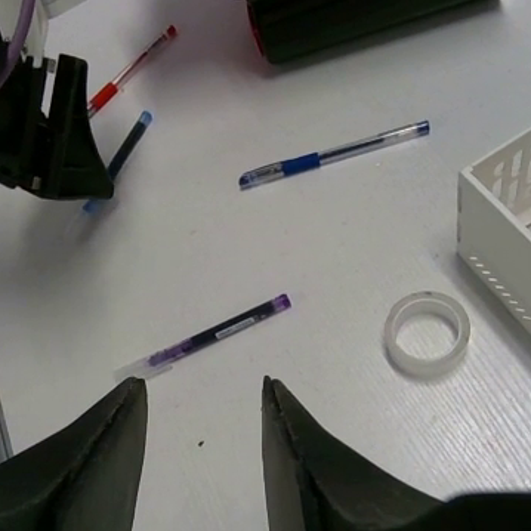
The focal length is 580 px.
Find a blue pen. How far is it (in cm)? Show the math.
Location: (308, 163)
Opposite edges: (240, 182), (429, 126)
Apparent span = √((429 − 240)² + (182 − 126)²) = 197 px
Physical span ≈ 14.9 cm
Depth = focal length × physical span ÷ apparent span = 580 × 14.9 ÷ 197 = 43.9 cm
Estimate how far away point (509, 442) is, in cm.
33.4
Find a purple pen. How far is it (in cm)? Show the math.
Location: (157, 363)
Opposite edges: (120, 379), (290, 302)
Apparent span = √((290 − 120)² + (379 − 302)²) = 187 px
Physical span ≈ 13.9 cm
Depth = focal length × physical span ÷ apparent span = 580 × 13.9 ÷ 187 = 43.1 cm
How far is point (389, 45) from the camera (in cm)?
47.9
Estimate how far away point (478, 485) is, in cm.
33.4
